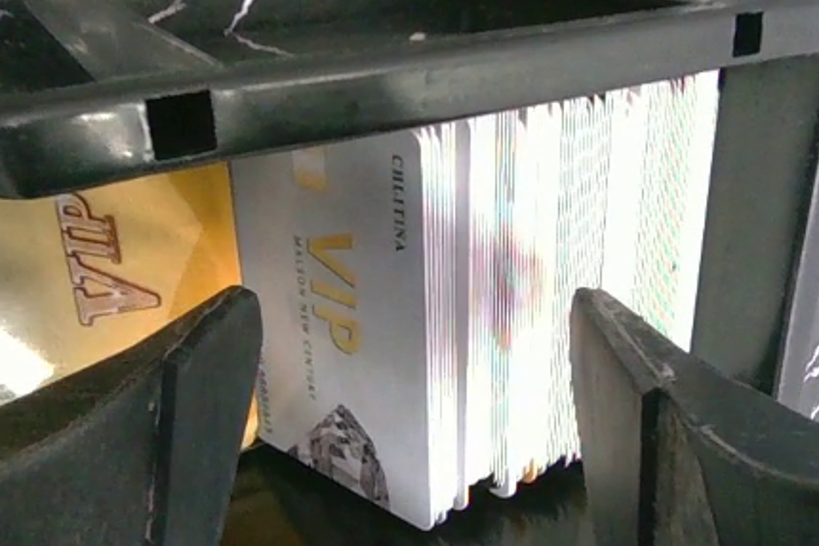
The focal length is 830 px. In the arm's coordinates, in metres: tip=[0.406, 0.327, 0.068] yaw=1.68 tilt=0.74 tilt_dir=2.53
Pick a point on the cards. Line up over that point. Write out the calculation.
Cards: pixel (541, 295)
Where the gripper would land: (409, 303)
Offset right in the picture ≈ 0.023 m
Offset up in the picture ≈ -0.001 m
Picture right, in the arm's axes = (cos(yaw), sin(yaw)) = (cos(1.68), sin(1.68)) = (-0.109, 0.994)
Picture up, in the arm's axes = (-sin(yaw), cos(yaw)) = (-0.994, -0.109)
Move = offset right × picture right + offset up × picture up = 0.023 × (-0.109, 0.994) + (-0.001) × (-0.994, -0.109) = (-0.002, 0.023) m
New position = tip + move = (0.406, 0.327) + (-0.002, 0.023) = (0.404, 0.350) m
Distance to move = √((-0.002)² + 0.023²) = 0.023 m
Lined up before the move (within 0.02 m)? 0.023 ≥ 0.02, so no
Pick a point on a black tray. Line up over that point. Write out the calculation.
Black tray: pixel (406, 77)
Where the gripper would land: (409, 303)
Offset right in the picture ≈ -0.016 m
Offset up in the picture ≈ 0.047 m
Picture right, in the arm's axes = (cos(yaw), sin(yaw)) = (cos(1.68), sin(1.68)) = (-0.109, 0.994)
Picture up, in the arm's axes = (-sin(yaw), cos(yaw)) = (-0.994, -0.109)
Move = offset right × picture right + offset up × picture up = -0.016 × (-0.109, 0.994) + 0.047 × (-0.994, -0.109) = (-0.045, -0.021) m
New position = tip + move = (0.406, 0.327) + (-0.045, -0.021) = (0.361, 0.306) m
Distance to move = √((-0.045)² + (-0.021)²) = 0.050 m
Lined up before the move (within 0.02 m)? 0.050 ≥ 0.02, so no
